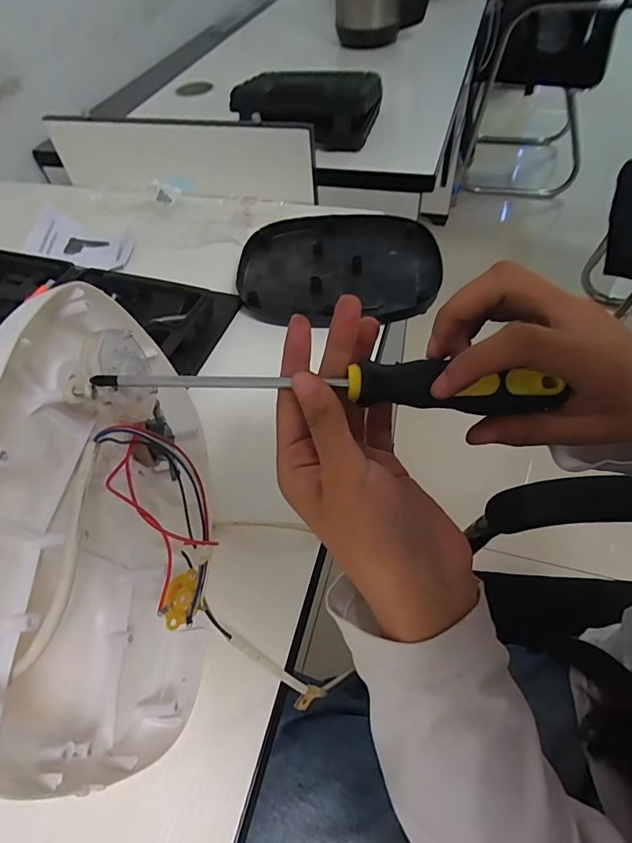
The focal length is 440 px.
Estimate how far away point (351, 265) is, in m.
0.50
